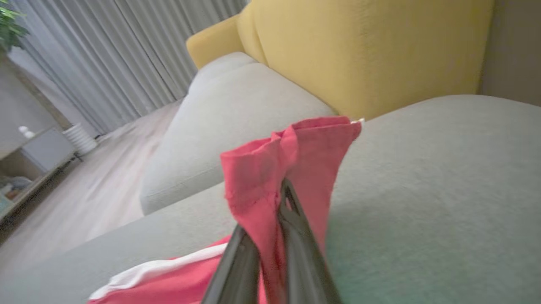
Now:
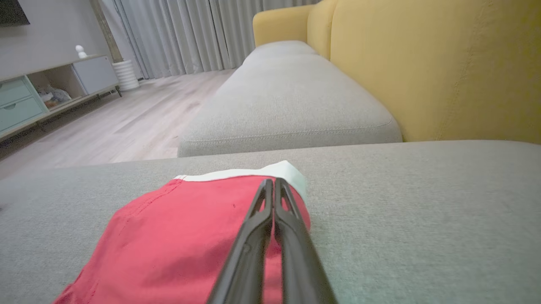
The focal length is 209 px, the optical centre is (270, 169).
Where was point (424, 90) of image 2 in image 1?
[343, 77]
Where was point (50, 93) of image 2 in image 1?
[9, 184]
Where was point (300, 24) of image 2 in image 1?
[233, 36]
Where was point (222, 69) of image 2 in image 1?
[175, 100]
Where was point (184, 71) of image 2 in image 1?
[138, 115]
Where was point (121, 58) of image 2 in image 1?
[70, 123]
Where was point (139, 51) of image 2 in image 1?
[86, 110]
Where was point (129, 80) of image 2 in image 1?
[85, 142]
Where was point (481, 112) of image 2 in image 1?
[395, 82]
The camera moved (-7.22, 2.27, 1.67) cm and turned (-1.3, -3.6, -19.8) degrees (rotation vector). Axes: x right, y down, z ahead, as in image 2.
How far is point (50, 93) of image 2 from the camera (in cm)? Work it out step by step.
In image 1: (9, 184)
Lens distortion: too large to triangulate
Estimated depth ≈ 186.4 cm
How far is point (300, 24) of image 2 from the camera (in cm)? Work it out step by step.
In image 1: (233, 36)
Lens distortion: small
With the camera's turn undone = (233, 36) rotated by (1.3, 3.6, 19.8) degrees = (294, 27)
Parallax in x = 294 - 300 = -6 px, too small to triangulate
Estimated depth ≈ 223.3 cm
